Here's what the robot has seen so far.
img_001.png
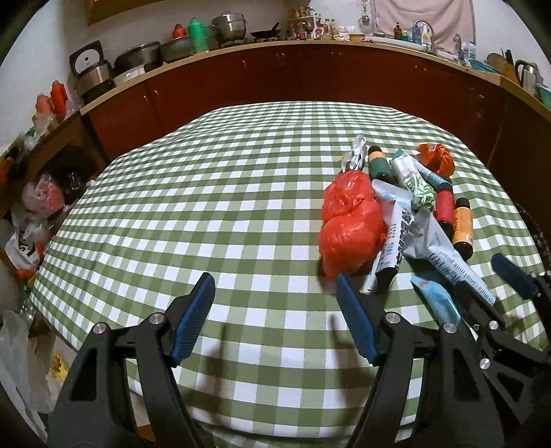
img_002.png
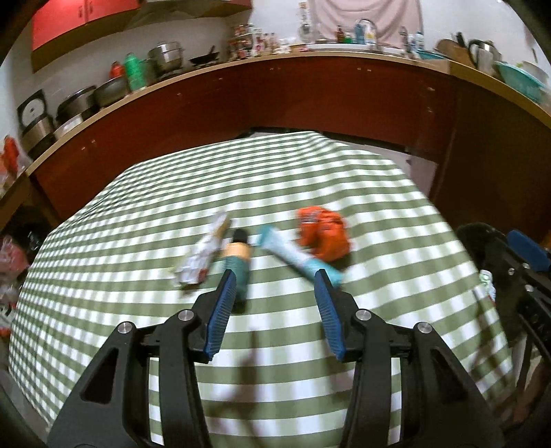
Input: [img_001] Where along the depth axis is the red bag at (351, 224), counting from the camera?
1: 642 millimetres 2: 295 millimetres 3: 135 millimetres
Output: 3
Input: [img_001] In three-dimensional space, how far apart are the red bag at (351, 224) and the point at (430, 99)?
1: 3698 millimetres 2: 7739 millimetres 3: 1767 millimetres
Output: 3
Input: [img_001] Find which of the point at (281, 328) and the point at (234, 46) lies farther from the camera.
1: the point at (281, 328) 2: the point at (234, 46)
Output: 2
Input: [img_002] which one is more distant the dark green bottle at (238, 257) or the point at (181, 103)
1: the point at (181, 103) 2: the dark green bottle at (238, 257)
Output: 1
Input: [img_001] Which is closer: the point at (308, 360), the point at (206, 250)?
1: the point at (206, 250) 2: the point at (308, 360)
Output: 2
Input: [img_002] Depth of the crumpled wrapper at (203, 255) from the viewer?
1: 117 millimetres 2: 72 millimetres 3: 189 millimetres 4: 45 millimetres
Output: 3
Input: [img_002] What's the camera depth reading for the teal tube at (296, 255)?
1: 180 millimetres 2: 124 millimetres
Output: 1
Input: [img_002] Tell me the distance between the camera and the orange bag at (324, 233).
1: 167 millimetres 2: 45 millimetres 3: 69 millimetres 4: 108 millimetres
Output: 1
